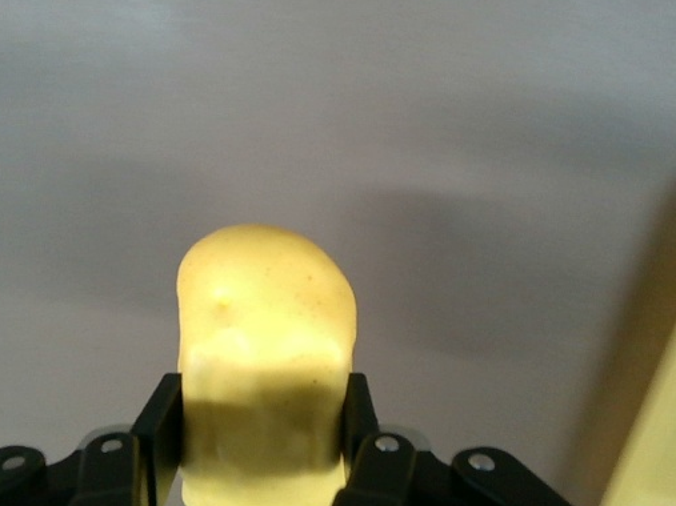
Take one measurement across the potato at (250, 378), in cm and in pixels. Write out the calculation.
Real size ~ 4.6 cm
Opposite edges: (182, 380), (348, 377)
Size in the image = sqrt((348 - 182)**2 + (380 - 377)**2) = 166 px
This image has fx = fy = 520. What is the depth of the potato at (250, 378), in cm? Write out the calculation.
Distance from the camera = focal length * real size / size in the image = 520 * 4.6 / 166 = 14.4 cm
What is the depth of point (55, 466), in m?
0.12
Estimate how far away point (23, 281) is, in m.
0.32
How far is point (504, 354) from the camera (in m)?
0.30
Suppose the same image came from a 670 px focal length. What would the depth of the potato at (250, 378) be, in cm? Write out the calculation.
Distance from the camera = focal length * real size / size in the image = 670 * 4.6 / 166 = 18.6 cm
